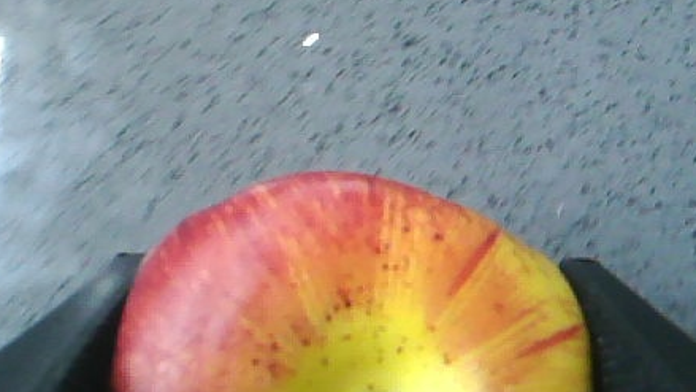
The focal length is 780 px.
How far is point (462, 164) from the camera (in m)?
0.238
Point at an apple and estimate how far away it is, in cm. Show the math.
Location: (348, 353)
Edges: (118, 347), (588, 347)
Apparent span = 588 - 118 = 470 px
Physical span ≈ 5.9 cm
Depth = focal length × physical span / apparent span = 780 × 5.9 / 470 = 9.8 cm
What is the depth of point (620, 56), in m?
0.248
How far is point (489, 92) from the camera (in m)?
0.244
